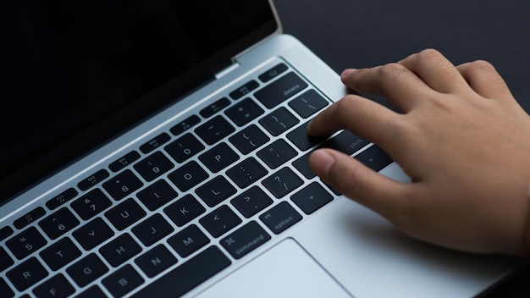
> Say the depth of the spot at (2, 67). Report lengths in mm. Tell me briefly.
Around 510 mm.
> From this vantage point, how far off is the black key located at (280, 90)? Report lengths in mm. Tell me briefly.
Looks like 555 mm.
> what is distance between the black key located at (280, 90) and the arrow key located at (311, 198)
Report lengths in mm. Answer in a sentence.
They're about 70 mm apart.
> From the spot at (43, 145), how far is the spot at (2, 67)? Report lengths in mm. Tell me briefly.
Estimated: 46 mm.
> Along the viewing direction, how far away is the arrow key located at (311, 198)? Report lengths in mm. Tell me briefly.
Roughly 513 mm.
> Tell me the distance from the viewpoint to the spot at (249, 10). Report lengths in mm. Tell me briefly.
561 mm.
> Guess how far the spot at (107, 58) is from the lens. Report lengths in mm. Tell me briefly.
534 mm or so.
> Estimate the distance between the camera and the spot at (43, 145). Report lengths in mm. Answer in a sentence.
It's about 533 mm away.
